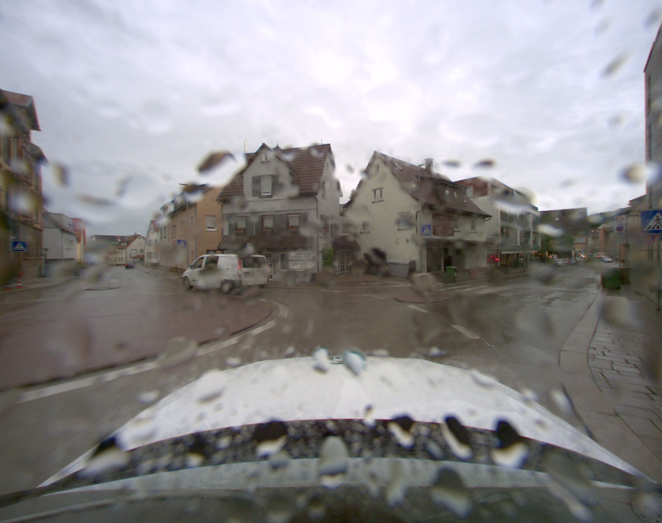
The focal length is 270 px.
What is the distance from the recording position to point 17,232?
2300 centimetres

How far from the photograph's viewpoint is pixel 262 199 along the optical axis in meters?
18.5

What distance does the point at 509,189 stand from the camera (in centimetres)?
4002

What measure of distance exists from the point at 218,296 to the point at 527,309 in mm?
11117

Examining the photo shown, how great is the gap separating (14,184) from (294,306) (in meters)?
29.3

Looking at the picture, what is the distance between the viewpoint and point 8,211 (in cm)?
2141

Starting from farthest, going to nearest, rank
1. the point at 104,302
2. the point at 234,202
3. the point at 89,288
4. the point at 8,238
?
the point at 8,238, the point at 234,202, the point at 89,288, the point at 104,302

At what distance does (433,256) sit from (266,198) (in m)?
13.0

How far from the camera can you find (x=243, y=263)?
1210 cm

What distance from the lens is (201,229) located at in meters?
30.2

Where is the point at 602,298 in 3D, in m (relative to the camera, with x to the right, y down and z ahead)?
(11.07, 1.46, 11.04)

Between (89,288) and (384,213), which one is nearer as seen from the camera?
(89,288)

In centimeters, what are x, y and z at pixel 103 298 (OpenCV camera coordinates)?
(-872, 138, 1076)

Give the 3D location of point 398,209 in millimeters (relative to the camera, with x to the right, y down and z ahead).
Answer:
(5348, -4093, 21433)

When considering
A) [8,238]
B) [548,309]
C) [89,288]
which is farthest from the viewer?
[8,238]

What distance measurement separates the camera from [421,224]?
19317 millimetres

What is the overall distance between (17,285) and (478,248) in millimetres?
34246

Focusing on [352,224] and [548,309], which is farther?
[352,224]

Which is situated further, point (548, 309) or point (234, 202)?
point (234, 202)

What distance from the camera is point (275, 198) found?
18.3 meters

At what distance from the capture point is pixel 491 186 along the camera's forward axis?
3452 cm

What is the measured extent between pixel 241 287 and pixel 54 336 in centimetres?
710

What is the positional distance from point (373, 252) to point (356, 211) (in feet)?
14.0
